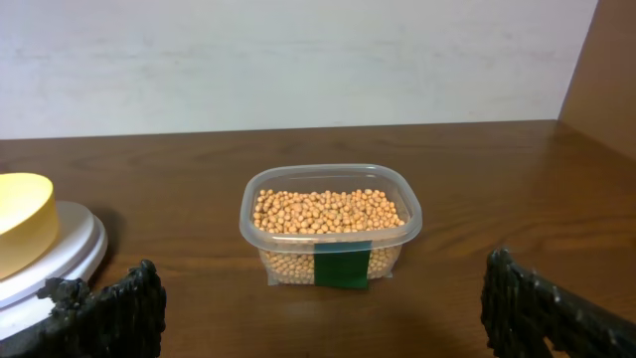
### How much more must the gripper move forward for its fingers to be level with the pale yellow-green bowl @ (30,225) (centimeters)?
15 cm

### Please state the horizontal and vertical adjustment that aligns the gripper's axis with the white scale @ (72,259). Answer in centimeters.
left by 22 cm; down by 11 cm

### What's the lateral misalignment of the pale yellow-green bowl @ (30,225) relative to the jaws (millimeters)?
left by 233 mm

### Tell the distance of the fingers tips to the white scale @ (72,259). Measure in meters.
0.29 m

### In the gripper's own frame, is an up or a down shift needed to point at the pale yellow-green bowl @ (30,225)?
down

